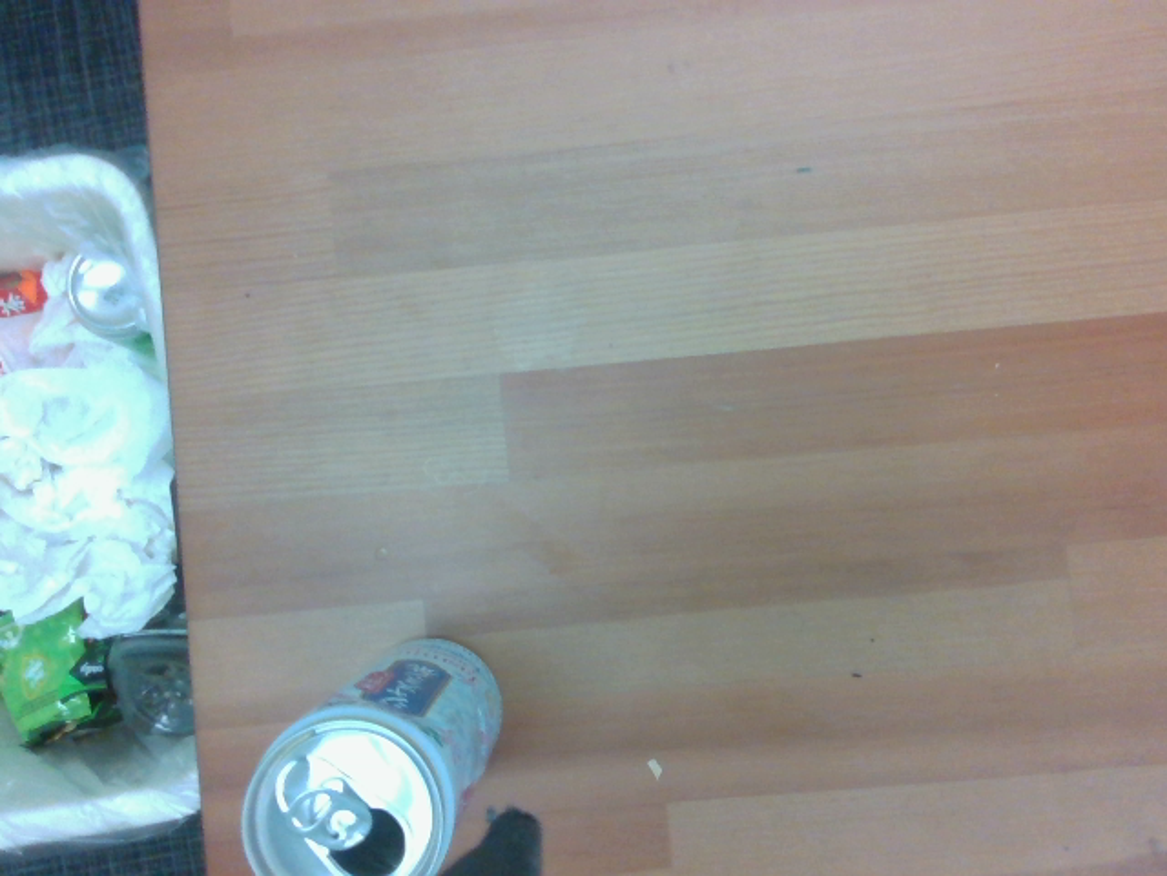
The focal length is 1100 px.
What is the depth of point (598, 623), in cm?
44.6
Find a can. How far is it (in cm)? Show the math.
Position in the image: (358, 792)
Edge pixels: (289, 728), (462, 807)
Size in the image = sqrt((462 - 289)**2 + (807 - 728)**2) = 190 px
Real size ~ 5.3 cm
Depth = focal length * real size / size in the image = 1100 * 5.3 / 190 = 30.7 cm
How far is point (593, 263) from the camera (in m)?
0.449
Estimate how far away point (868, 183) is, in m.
0.447
